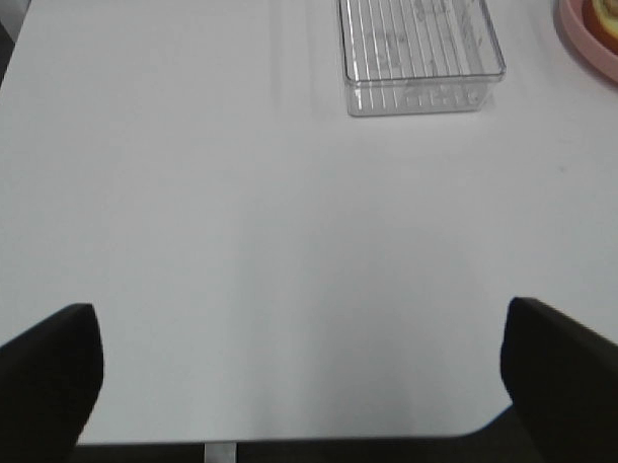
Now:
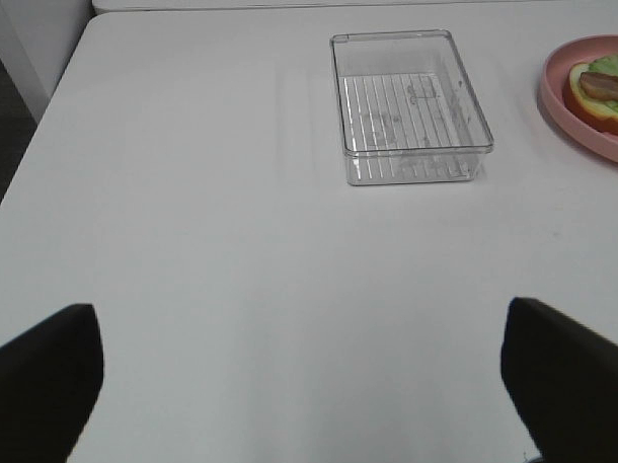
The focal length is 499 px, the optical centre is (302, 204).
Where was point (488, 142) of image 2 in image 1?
[499, 68]
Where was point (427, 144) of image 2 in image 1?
[433, 69]
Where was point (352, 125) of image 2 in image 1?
[353, 46]
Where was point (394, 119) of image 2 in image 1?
[400, 38]
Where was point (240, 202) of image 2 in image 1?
[235, 134]
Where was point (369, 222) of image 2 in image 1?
[369, 156]
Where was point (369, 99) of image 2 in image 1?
[373, 15]
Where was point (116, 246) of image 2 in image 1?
[106, 182]
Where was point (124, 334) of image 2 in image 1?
[121, 274]
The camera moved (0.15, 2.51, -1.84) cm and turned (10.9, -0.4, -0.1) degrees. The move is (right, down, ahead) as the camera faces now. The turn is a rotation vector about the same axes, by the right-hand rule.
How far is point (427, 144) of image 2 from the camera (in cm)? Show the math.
Match in image 1: (433, 69)
Lens distortion: small
With the camera's turn undone = (433, 69) rotated by (-10.9, 0.4, 0.1) degrees = (433, 167)
Parallax in y = 167 - 144 = 23 px
Pixels from centre = 167 - 204 = -37 px
Depth = (focal length * move down - pixels from centre * move ahead) / parallax = (499 * 2.51 - (-37) * (-1.84)) / 23 = (1252.49 - 68.08) / 23 = 1184.41 / 23 = 51.5 cm
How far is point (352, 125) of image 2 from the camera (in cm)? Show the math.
Match in image 1: (353, 46)
Lens distortion: small
With the camera's turn undone = (353, 46) rotated by (-10.9, 0.4, 0.1) degrees = (355, 146)
Parallax in y = 146 - 125 = 21 px
Pixels from centre = 146 - 204 = -58 px
Depth = (focal length * move down - pixels from centre * move ahead) / parallax = (499 * 2.51 - (-58) * (-1.84)) / 21 = (1252.49 - 106.72) / 21 = 1145.77 / 21 = 54.6 cm
